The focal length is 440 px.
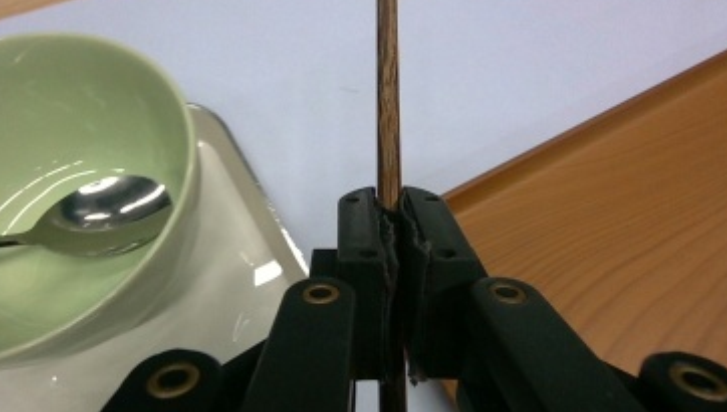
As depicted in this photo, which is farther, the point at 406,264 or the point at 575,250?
the point at 575,250

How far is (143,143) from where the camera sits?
184 mm

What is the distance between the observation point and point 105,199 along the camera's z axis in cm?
16.9

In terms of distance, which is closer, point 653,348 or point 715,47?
point 653,348

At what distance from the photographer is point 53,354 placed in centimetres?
12.5

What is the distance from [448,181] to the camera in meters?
0.213

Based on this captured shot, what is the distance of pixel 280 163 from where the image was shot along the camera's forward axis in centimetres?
21.2

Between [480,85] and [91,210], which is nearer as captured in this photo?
[91,210]

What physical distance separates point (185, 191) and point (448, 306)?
0.088 metres

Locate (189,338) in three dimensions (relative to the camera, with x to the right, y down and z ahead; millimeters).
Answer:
(-70, 53, 170)

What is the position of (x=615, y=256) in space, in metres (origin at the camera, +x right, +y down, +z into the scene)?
(0.112, 0.022, 0.196)

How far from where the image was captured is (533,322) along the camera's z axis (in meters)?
0.065

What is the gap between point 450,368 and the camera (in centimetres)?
8.1

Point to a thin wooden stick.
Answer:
[388, 79]

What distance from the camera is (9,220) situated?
0.174 meters

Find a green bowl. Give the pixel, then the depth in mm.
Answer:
[41,121], 172 mm

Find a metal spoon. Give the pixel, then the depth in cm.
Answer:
(93, 212), 16.5 cm

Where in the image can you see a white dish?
(233, 270)

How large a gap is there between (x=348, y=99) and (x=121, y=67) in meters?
0.111

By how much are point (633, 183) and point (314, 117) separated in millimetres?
161

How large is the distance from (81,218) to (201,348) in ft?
0.227
